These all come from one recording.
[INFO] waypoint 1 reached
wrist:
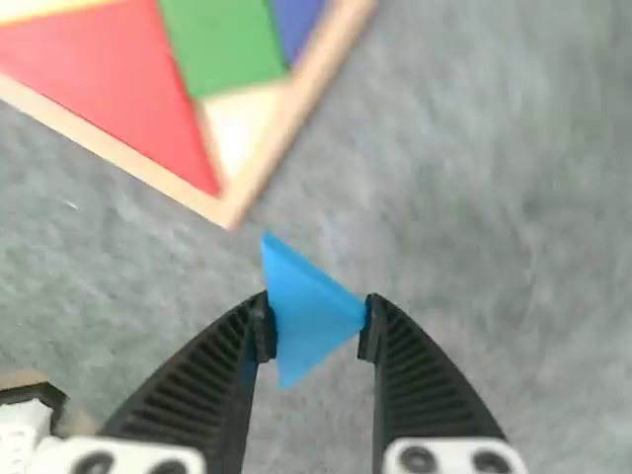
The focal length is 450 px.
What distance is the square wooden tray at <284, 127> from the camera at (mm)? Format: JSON {"answer_mm": 178}
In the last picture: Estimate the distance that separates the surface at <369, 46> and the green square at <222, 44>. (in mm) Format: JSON {"answer_mm": 56}
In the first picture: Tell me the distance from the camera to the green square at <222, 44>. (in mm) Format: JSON {"answer_mm": 165}
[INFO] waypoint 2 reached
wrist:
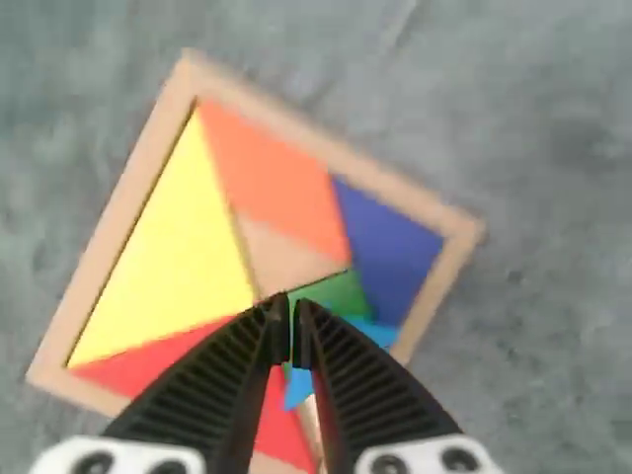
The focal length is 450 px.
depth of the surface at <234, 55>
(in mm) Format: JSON {"answer_mm": 166}
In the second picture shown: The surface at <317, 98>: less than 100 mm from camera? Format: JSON {"answer": false}
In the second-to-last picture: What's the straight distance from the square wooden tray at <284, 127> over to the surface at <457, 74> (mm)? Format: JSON {"answer_mm": 73}
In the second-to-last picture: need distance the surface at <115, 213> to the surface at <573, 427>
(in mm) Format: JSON {"answer_mm": 269}
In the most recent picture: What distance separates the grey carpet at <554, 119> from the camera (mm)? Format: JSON {"answer_mm": 180}
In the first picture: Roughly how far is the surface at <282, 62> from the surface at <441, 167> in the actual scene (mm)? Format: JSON {"answer_mm": 81}
